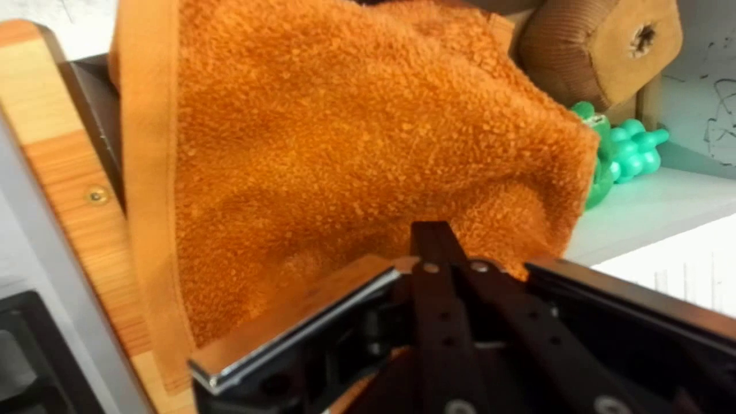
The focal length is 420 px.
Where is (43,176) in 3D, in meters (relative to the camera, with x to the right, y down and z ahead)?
(-0.111, -0.010, 0.145)

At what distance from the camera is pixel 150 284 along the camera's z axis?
0.150 metres

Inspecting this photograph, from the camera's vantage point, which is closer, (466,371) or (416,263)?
(466,371)

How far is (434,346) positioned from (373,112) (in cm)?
9.0

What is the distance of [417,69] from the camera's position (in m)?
0.145

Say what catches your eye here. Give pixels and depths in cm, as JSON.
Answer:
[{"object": "orange towel", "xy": [344, 143], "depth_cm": 15.3}]

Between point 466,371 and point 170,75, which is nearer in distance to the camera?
point 466,371

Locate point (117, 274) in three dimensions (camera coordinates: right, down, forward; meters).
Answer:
(-0.094, 0.025, 0.158)

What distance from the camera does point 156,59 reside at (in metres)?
0.130

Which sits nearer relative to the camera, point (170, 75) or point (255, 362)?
point (255, 362)

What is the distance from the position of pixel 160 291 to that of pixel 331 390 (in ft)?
0.262

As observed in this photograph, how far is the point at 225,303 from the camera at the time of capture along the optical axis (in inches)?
6.37

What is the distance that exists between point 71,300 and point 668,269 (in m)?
0.266

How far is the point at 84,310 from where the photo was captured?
0.152 meters

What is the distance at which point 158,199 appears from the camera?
0.142 m

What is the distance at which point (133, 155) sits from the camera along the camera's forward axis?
0.446ft

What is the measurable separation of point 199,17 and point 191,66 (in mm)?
15

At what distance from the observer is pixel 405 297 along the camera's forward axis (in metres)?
0.116
